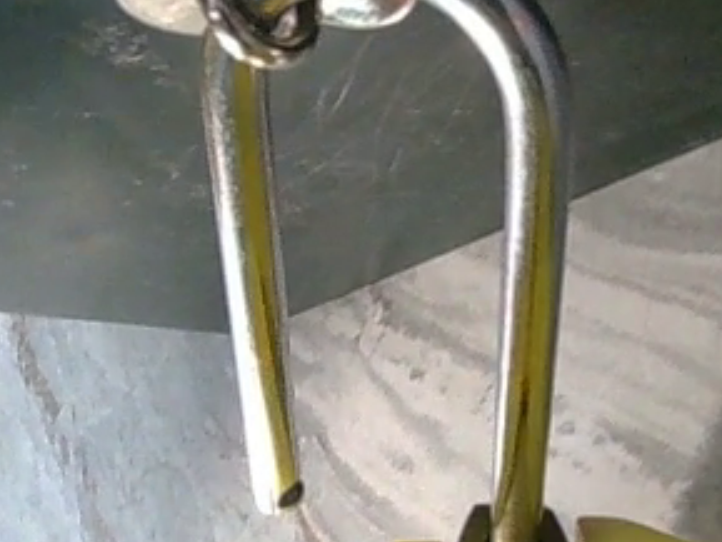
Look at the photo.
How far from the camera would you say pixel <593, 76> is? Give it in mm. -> 82
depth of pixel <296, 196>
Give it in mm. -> 113
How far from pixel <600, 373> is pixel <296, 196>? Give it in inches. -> 1.6
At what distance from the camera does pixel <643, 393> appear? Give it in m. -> 0.102
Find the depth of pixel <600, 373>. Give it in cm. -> 10.8
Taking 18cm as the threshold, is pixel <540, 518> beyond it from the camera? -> nope
